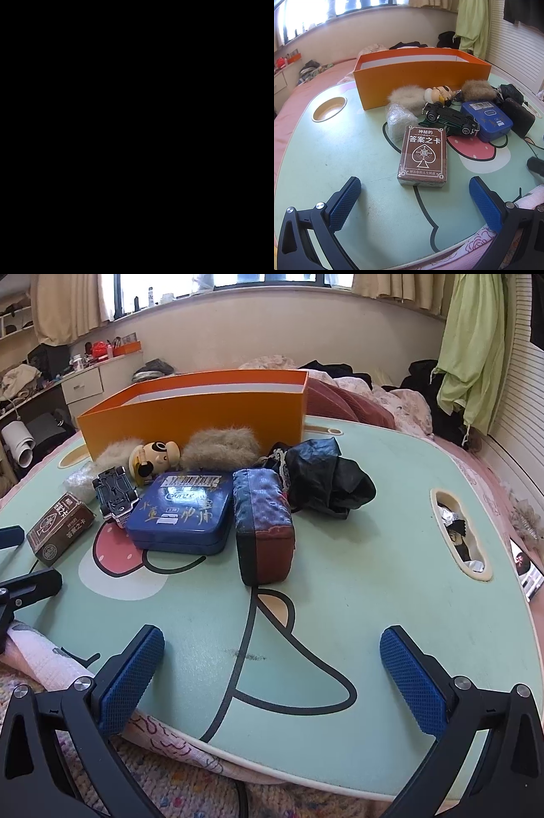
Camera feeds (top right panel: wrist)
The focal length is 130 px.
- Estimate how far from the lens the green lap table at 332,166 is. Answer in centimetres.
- 12.7cm
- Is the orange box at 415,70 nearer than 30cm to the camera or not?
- Yes
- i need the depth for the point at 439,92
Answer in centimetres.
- 16.4cm
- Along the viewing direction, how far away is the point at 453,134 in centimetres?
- 15.0cm
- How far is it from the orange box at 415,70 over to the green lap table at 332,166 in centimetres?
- 16.3cm
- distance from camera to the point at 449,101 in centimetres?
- 16.5cm
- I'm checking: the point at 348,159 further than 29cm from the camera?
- No
